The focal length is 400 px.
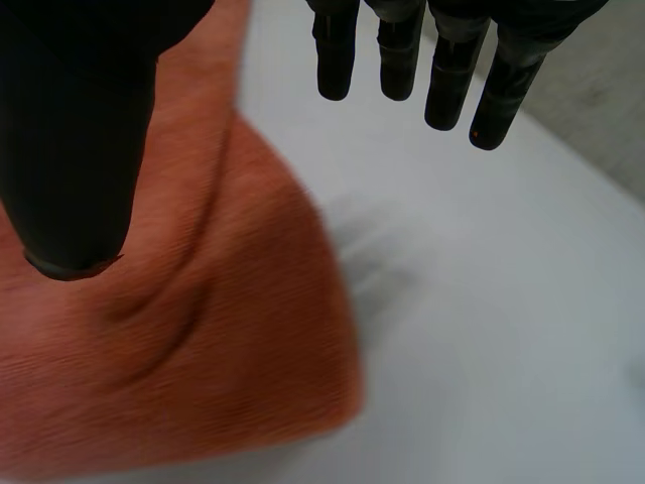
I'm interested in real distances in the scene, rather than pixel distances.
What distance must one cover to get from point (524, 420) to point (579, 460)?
39mm

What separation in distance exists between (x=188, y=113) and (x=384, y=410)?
239 mm

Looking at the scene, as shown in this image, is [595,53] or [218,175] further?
[595,53]

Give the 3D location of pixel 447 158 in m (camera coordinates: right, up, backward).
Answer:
(0.134, 0.083, -0.412)

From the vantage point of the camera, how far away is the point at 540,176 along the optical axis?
1.590ft

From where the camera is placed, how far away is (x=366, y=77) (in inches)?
18.18

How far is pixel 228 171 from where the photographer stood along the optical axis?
0.27 m

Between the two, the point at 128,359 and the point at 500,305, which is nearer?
the point at 128,359

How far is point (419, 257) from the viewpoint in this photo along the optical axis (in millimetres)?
292

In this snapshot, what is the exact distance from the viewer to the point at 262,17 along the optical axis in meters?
0.46

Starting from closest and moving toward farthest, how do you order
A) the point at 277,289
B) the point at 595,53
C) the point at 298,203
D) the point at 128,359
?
the point at 128,359 < the point at 277,289 < the point at 298,203 < the point at 595,53

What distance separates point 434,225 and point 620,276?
22.8cm

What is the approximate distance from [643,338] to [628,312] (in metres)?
0.03

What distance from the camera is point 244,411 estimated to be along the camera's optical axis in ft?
0.58

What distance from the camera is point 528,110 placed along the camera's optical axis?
631mm

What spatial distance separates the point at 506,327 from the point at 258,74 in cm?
30.0

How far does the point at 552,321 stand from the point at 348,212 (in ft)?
0.59

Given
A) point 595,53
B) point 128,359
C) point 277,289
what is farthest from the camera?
point 595,53

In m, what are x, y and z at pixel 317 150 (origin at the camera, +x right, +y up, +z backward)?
(-0.001, 0.072, -0.328)

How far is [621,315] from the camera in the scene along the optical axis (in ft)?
1.15

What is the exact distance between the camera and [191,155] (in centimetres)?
26.5

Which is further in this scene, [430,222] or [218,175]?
[430,222]

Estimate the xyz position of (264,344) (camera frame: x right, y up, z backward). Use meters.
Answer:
(-0.028, -0.053, -0.201)
